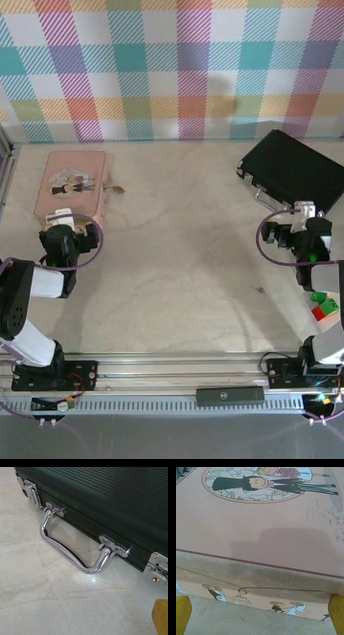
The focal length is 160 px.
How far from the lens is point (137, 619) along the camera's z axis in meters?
0.152

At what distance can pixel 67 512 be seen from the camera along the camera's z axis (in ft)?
0.647

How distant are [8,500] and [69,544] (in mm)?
163

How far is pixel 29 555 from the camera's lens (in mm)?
203

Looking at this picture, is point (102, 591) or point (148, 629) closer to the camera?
point (148, 629)

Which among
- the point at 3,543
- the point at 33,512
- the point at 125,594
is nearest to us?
the point at 125,594

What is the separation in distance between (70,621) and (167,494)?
0.149 m

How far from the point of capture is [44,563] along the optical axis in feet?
0.639

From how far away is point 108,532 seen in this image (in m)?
0.164

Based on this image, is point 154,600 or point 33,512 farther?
point 33,512

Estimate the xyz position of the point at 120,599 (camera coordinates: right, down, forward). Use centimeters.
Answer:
(3.5, 4.8, 16.4)

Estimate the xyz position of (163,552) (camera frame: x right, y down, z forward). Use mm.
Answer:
(62, 1, 133)

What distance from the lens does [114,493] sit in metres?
0.161

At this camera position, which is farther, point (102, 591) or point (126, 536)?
point (102, 591)

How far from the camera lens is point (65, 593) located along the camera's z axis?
170 millimetres

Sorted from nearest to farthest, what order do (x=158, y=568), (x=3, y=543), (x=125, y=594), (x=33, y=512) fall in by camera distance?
(x=158, y=568) → (x=125, y=594) → (x=3, y=543) → (x=33, y=512)

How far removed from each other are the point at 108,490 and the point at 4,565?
0.495 ft

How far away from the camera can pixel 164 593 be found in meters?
0.166

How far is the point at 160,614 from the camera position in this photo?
0.091m

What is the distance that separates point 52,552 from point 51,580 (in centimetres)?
4.0

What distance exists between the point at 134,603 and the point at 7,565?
0.151 metres

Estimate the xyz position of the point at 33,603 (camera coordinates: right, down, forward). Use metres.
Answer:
(-0.052, 0.054, 0.165)

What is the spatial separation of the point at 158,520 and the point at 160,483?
55 mm
